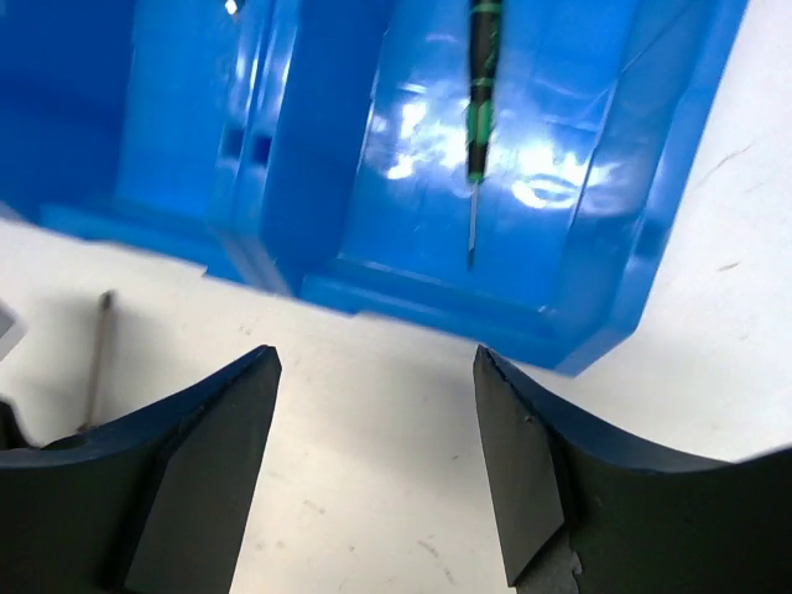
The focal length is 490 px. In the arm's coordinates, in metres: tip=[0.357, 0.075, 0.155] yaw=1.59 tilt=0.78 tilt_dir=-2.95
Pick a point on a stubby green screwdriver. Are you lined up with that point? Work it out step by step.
Stubby green screwdriver: pixel (479, 129)
Going straight down, the gripper lands at: (415, 315)
Offset right in the picture ≈ 0.029 m
Offset up in the picture ≈ 0.095 m
Picture right, in the arm's axes = (cos(yaw), sin(yaw)) = (cos(1.59), sin(1.59)) = (-0.019, 1.000)
Picture up, in the arm's axes = (-sin(yaw), cos(yaw)) = (-1.000, -0.019)
Move = offset right × picture right + offset up × picture up = 0.029 × (-0.019, 1.000) + 0.095 × (-1.000, -0.019) = (-0.096, 0.027) m
Goal = tip + move = (0.357, 0.075) + (-0.096, 0.027) = (0.261, 0.102) m
Length of the move = √((-0.096)² + 0.027²) = 0.100 m
Lined up (within 0.02 m)? 0.100 ≥ 0.02, so no
